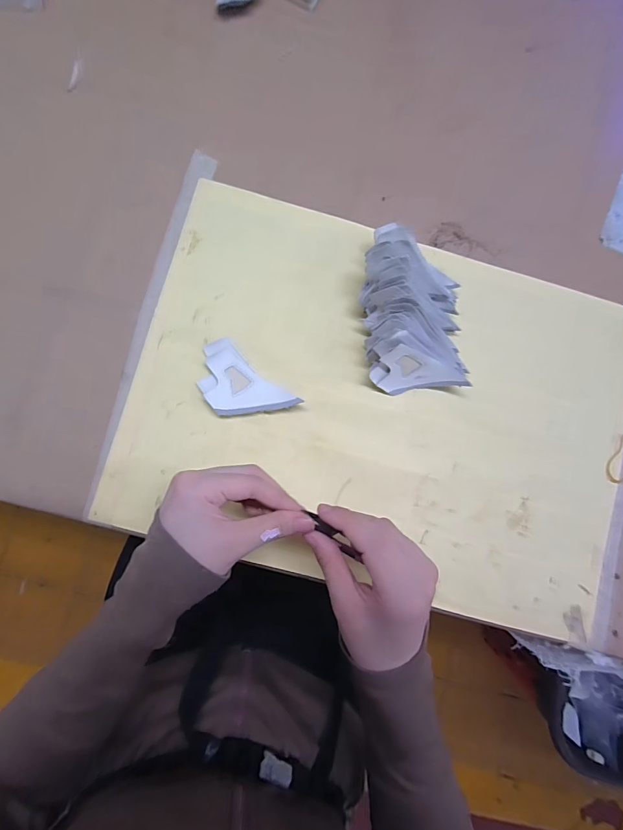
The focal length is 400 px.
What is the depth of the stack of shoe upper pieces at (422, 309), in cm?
34.1
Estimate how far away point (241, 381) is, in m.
0.337
